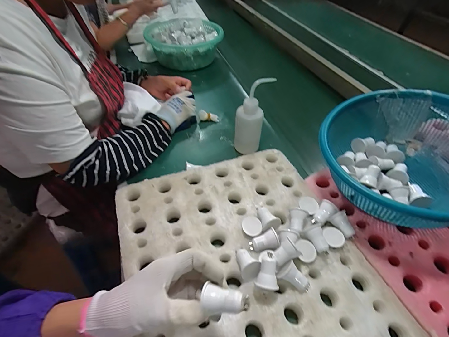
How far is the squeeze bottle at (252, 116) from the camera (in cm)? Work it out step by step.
Edges: (262, 77), (241, 154)
Physical span ≈ 18.1 cm
Apparent span = √((262 - 241)² + (154 - 77)²) = 80 px
Focal length ≈ 250 px
Depth = focal length × physical span / apparent span = 250 × 18.1 / 80 = 56.6 cm
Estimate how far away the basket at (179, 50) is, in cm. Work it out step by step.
Edges: (143, 36), (224, 36)
Physical span ≈ 29.6 cm
Apparent span = 224 - 143 = 81 px
Depth = focal length × physical span / apparent span = 250 × 29.6 / 81 = 91.4 cm
